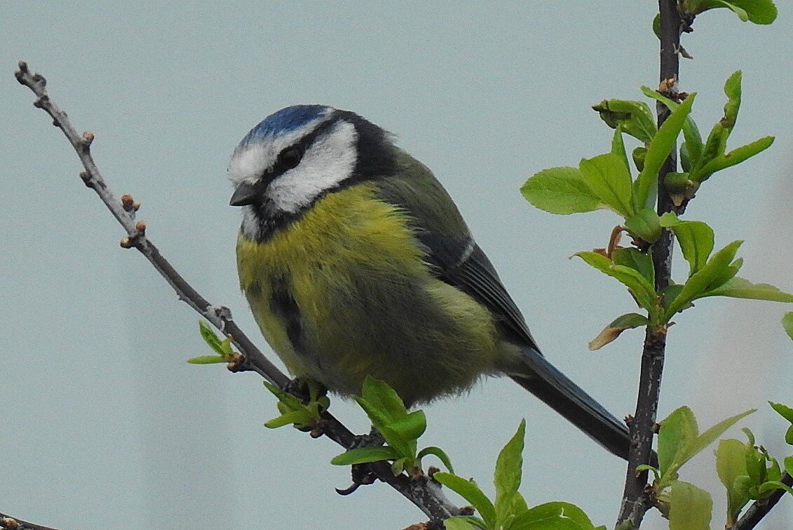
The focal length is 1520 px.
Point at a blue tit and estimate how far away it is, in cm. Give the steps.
Location: (378, 269)
Endpoints: (235, 149), (625, 457)
Size in pixels = √((625 − 235)² + (457 − 149)²) = 497 px
Real size ≈ 11.2 cm
Depth = focal length × real size ÷ size in pixels = 1520 × 11.2 ÷ 497 = 34.3 cm
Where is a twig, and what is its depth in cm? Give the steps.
Location: (212, 312)
Endpoints: (15, 74), (434, 518)
Size in pixels = √((434 − 15)² + (518 − 74)²) = 610 px
Real size ≈ 11.1 cm
Depth = focal length × real size ÷ size in pixels = 1520 × 11.1 ÷ 610 = 27.7 cm
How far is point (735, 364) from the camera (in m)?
0.274
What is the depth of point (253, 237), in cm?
34.1
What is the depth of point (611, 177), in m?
0.236
